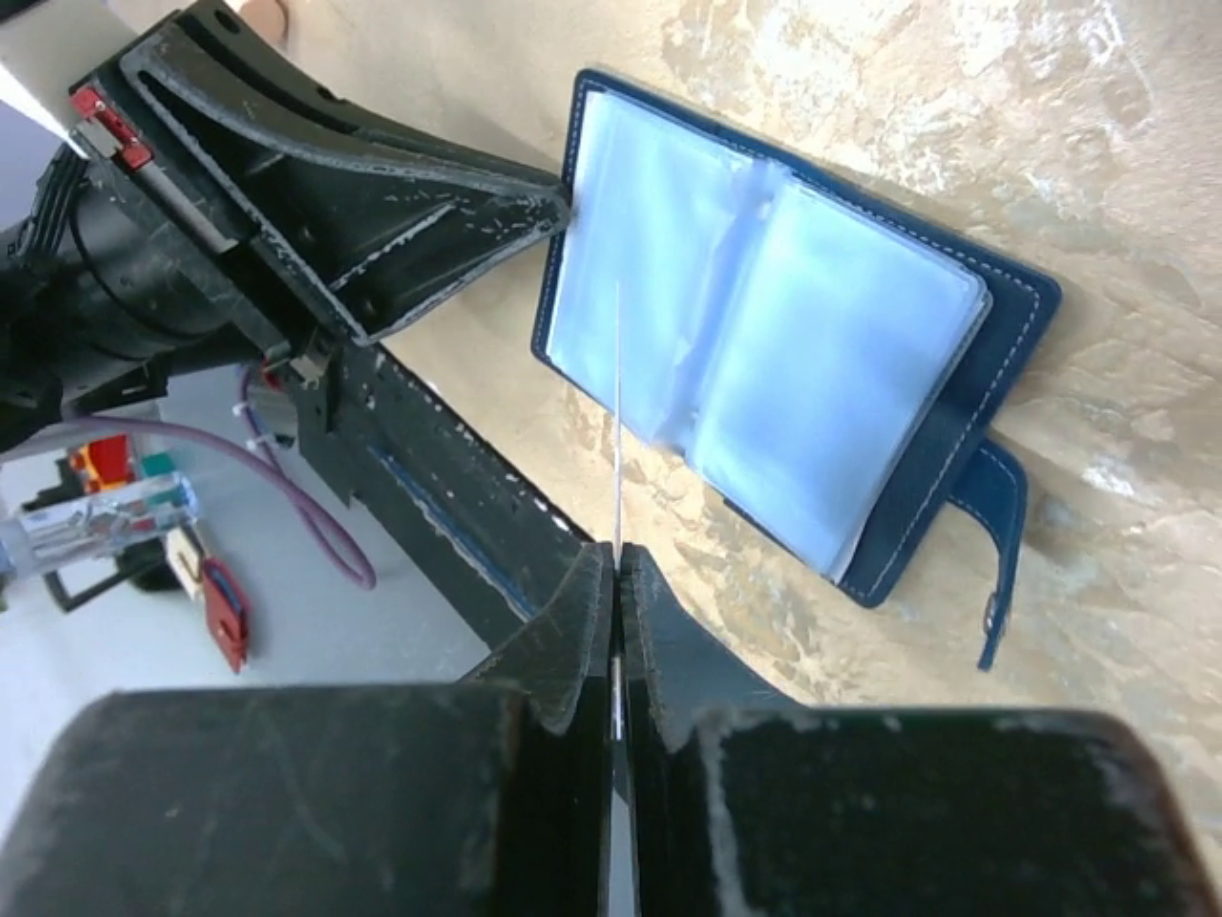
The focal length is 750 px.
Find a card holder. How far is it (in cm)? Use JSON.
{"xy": [978, 314], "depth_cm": 16.5}
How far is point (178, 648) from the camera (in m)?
2.557
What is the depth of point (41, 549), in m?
0.645
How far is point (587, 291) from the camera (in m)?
0.257
